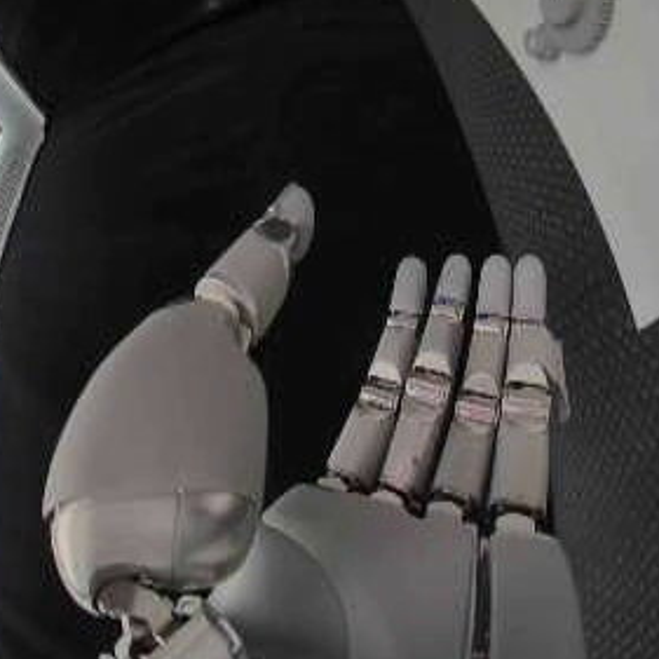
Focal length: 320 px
Q1. Do you think the point at <575, 275> or the point at <116, 172> is closer to the camera?
A1. the point at <575, 275>

Q2. distance from camera to the point at <249, 118>, in mm? Roughly is fine. Say it as you would aloud.
A2. eight hundred forty-nine millimetres

Q3. I'd like the distance from the camera to the point at <261, 8>. Report lengths in mm. Roughly is fine. Say it as you would aloud.
A3. one thousand eight millimetres

Q4. Report the point-to-point distance between the point at <510, 19> and the point at <385, 263>. Report lengths in mm. Roughly is fine. Say it as you would aloud.
A4. four hundred ninety-eight millimetres

Q5. The point at <303, 52> is how far from the camera, in mm? Roughly is fine. Say it as you would aloud.
A5. eight hundred eighty-seven millimetres

Q6. Now find how far the point at <249, 118> is from the point at <261, 8>. Report lengths in mm. Roughly is fine. Say it as you would aloud.
A6. five hundred fifty millimetres

Q7. Along the viewing direction, how far away is the point at <510, 19>, in mm? Roughly is fine. Say it as you would aloud.
A7. one hundred eighty-one millimetres

Q8. Can you tell how far the point at <385, 263> is from the camera, in mm? Roughly is fine. Say it as you would aloud.
A8. six hundred seventy-three millimetres

